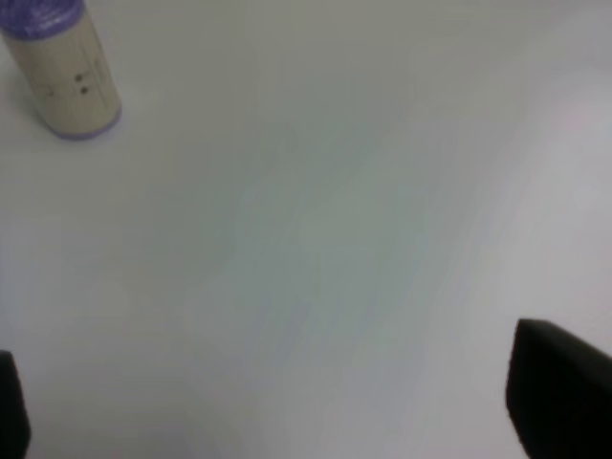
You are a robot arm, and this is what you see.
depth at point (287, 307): 44.0 cm
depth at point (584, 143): 54.8 cm
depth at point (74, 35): 45.3 cm
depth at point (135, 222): 48.4 cm
